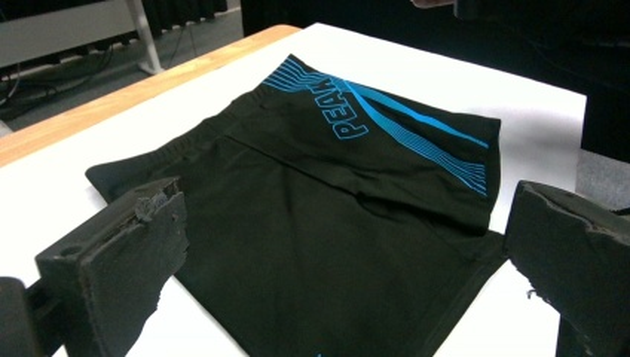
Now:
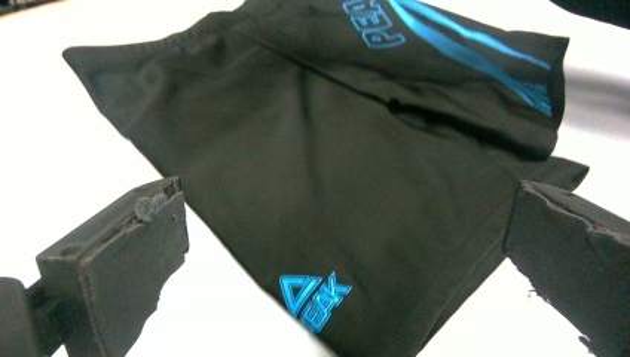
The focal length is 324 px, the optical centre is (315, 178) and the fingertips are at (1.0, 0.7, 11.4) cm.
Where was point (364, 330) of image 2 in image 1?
out of view
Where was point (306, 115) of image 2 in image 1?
[290, 212]
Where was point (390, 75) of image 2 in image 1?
[356, 167]
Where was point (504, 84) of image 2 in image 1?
[448, 170]
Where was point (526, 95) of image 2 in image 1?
[466, 179]
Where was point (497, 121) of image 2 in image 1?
[443, 206]
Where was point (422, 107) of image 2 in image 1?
[383, 198]
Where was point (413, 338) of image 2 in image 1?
out of view
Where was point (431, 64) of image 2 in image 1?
[389, 155]
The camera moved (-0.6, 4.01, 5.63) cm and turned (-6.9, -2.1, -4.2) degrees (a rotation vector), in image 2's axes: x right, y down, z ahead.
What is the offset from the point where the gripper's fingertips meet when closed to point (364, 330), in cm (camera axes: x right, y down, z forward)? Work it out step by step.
Same point in image 1: out of view, so can't triangulate
Depth by eye: about 14.9 cm
Right of the camera = (x - centre x) * depth / focal length = (364 - 315) * 14.9 / 324 = 2.3 cm
Down from the camera = (y - centre y) * depth / focal length = (330 - 178) * 14.9 / 324 = 7.0 cm
From the fingertips = (right, down, depth) - fingertips = (2.3, 7.0, 14.9) - (1.0, 0.7, 11.4) = (1.3, 6.3, 3.5) cm
Would the fingertips close on that exact spot? no
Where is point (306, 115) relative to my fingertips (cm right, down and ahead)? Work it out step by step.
Same point in image 1: (290, 212)
Lens distortion: small
Without the rotation = (290, 212) rotated by (6.9, 2.1, 4.2) degrees = (301, 171)
Shift in y = 171 - 115 = 56 px
Pixels from centre = 171 - 178 = -7 px
Depth = (focal length * move down - pixels from centre * move ahead) / shift = (324 * 4.01 - (-7) * 5.63) / 56 = (1299.24 - (-39.41)) / 56 = 1338.65 / 56 = 23.9 cm
Right of the camera = (x - centre x) * depth / focal length = (306 - 315) * 23.9 / 324 = -0.7 cm
Down from the camera = (y - centre y) * depth / focal length = (115 - 178) * 23.9 / 324 = -4.6 cm
From the fingertips = (right, down, depth) - fingertips = (-0.7, -4.6, 23.9) - (1.0, 0.7, 11.4) = (-1.7, -5.3, 12.5) cm
Would the fingertips close on that exact spot? no
